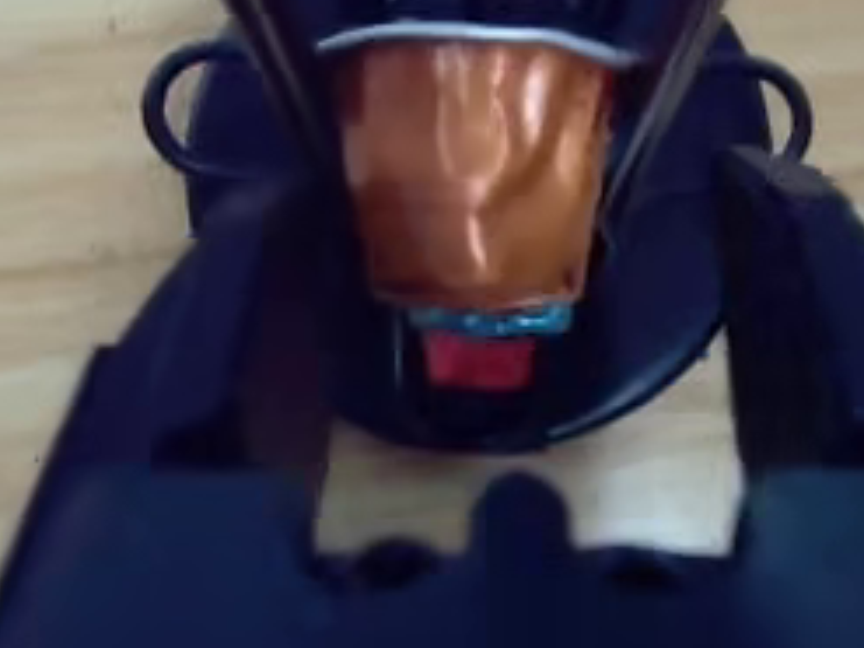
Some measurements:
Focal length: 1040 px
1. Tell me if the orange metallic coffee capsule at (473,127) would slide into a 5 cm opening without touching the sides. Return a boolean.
true
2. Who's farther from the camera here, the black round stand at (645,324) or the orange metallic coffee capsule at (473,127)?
the black round stand
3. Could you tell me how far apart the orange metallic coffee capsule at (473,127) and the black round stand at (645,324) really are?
9.2 cm
